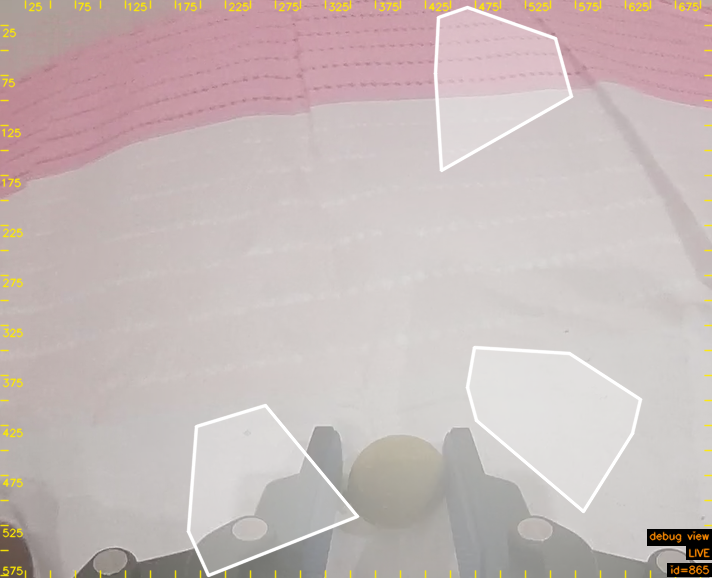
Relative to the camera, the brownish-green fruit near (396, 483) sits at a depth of 10.4 centimetres.
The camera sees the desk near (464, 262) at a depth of 15.3 centimetres.
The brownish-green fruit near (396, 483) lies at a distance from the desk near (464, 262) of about 7.9 centimetres.
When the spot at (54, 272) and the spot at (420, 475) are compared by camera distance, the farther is the spot at (54, 272).
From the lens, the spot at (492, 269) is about 15.1 centimetres away.
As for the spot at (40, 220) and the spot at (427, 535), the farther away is the spot at (40, 220).
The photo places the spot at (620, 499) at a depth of 10.8 centimetres.
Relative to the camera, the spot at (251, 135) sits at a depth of 19.4 centimetres.
